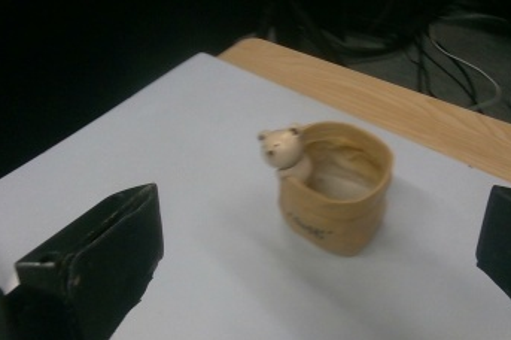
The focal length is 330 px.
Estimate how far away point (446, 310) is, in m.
0.218
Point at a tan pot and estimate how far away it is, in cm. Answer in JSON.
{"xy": [331, 205], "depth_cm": 20.0}
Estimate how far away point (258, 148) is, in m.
0.342
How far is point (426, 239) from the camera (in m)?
0.253
